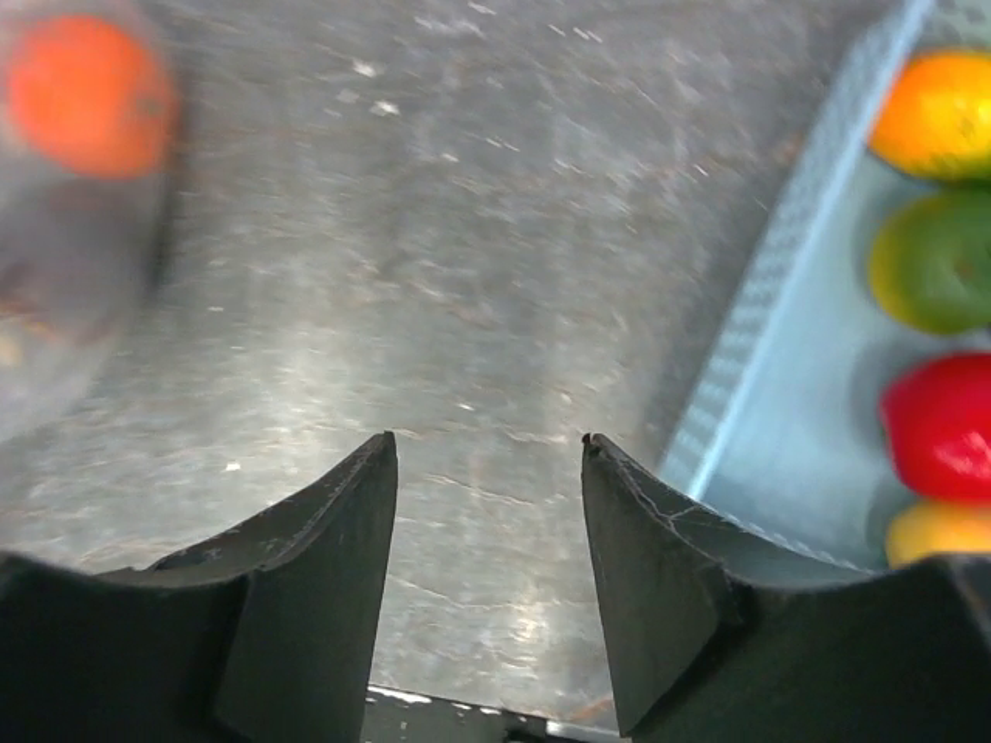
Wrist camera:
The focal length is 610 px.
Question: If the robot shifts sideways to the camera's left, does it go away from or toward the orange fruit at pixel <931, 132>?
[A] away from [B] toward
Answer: [A]

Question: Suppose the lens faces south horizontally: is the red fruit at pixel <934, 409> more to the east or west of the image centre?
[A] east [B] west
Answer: [B]

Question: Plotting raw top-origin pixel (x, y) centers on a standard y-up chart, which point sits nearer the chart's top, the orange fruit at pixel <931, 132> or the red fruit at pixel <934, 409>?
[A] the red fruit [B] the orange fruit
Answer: [A]

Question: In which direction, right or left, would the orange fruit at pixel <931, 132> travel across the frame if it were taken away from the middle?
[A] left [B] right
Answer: [B]

